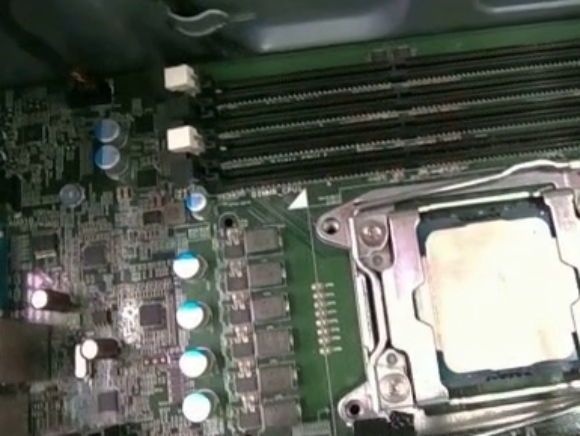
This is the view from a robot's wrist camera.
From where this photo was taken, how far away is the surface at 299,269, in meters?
0.188 m
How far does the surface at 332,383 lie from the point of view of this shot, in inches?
7.1 in
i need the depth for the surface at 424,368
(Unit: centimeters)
17.2 cm
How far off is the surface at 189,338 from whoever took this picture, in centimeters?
18.7 cm
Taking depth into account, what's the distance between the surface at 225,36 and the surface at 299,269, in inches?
3.2 in
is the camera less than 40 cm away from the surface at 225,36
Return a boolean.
True
